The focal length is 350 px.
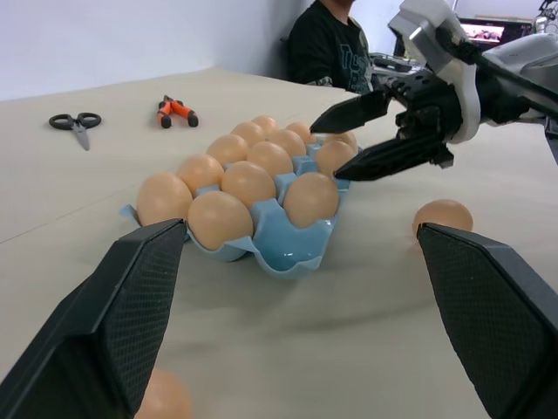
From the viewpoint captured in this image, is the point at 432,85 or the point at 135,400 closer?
the point at 135,400

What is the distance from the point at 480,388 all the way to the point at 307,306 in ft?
0.473

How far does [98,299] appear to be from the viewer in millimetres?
62

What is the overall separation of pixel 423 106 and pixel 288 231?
13.2 cm

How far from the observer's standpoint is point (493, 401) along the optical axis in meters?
0.069

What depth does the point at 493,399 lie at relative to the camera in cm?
6.9

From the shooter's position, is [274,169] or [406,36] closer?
[406,36]

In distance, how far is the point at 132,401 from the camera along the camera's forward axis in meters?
0.067

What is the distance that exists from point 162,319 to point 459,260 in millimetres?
72

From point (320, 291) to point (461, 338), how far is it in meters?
0.150

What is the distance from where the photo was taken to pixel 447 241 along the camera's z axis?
0.287ft

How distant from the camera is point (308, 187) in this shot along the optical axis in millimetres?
250

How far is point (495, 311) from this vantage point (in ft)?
0.223

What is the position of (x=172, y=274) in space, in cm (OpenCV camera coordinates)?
(-2.8, 1.7, 9.2)

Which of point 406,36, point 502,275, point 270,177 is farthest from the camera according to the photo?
point 270,177

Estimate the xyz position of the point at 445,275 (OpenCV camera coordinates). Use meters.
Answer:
(0.043, 0.017, 0.088)

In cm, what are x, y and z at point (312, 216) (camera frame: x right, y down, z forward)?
(2.5, 0.4, 24.5)

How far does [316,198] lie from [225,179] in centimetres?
7.0

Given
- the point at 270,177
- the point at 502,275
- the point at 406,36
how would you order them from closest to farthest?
the point at 502,275 < the point at 406,36 < the point at 270,177

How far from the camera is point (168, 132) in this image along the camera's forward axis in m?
0.498

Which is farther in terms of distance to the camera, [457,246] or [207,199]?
[207,199]

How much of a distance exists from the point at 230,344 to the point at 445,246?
0.133m

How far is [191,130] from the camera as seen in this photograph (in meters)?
0.514
